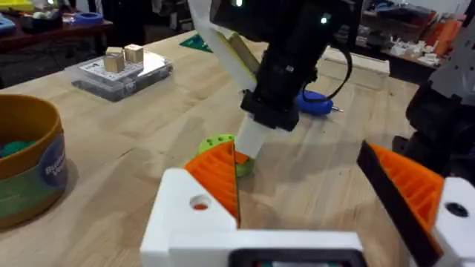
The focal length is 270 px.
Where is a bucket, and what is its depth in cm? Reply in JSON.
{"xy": [27, 166], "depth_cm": 26.6}
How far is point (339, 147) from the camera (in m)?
0.48
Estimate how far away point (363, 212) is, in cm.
37.1
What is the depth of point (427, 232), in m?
0.10
